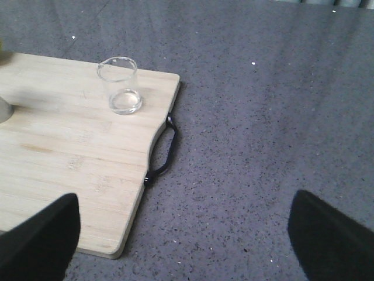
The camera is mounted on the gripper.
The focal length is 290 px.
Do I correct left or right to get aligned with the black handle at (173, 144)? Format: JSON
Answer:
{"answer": "left"}
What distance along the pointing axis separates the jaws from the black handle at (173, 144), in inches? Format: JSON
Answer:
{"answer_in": 9.2}
